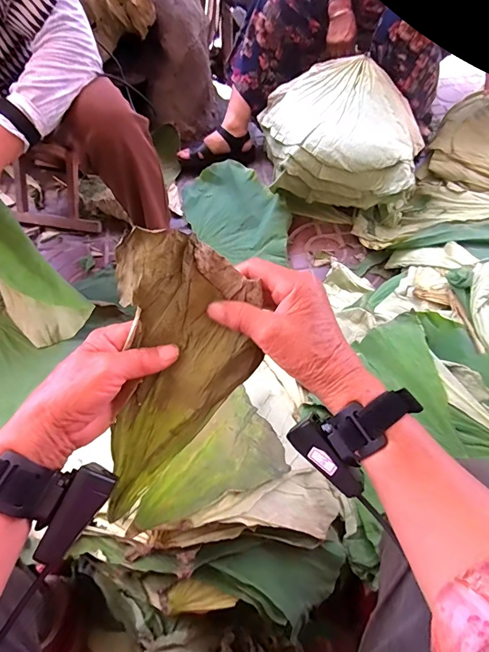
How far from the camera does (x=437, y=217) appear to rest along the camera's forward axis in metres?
0.978

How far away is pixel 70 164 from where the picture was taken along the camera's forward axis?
1003mm

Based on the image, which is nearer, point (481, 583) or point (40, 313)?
point (481, 583)

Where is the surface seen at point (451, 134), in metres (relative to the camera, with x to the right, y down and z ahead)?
(0.534, -0.493, 1.025)

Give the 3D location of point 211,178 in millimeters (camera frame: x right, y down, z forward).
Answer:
(-91, -401, 1085)

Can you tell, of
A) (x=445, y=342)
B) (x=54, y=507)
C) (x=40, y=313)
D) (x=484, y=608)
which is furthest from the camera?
(x=40, y=313)

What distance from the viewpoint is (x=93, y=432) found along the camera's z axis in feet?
1.036

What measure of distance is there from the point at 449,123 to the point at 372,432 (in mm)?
1096

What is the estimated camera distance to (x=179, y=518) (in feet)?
1.324

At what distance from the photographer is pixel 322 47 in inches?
42.69

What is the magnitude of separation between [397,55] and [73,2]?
68.2 cm

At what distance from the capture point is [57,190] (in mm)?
1169

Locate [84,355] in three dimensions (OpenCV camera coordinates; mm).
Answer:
(-119, 22, 297)

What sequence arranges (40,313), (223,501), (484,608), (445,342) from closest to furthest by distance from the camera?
(484,608) → (223,501) → (445,342) → (40,313)

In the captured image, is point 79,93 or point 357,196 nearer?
point 79,93

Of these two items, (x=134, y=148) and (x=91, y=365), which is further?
(x=134, y=148)

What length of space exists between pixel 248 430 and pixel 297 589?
8.14 inches

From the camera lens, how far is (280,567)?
50.3 cm

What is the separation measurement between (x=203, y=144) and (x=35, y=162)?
517 mm

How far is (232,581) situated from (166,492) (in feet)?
0.525

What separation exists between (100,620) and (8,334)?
0.555 meters

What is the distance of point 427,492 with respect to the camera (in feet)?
0.836

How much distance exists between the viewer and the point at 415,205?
101.5 cm
